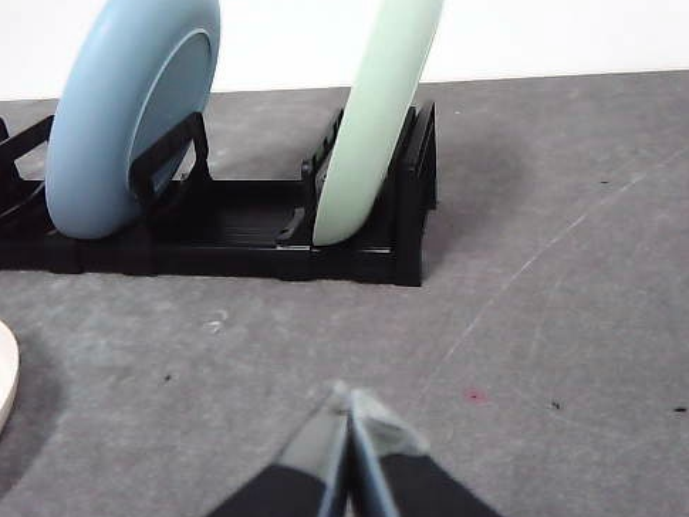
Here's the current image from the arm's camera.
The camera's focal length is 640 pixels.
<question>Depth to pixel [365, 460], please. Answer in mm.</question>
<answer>99</answer>
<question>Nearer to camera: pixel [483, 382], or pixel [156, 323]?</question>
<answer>pixel [483, 382]</answer>
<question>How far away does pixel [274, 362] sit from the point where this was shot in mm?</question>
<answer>341</answer>
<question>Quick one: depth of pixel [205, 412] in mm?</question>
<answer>313</answer>
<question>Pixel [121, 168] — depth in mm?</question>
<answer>384</answer>
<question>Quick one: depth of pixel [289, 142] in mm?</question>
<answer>632</answer>
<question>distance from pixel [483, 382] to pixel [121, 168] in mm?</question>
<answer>242</answer>
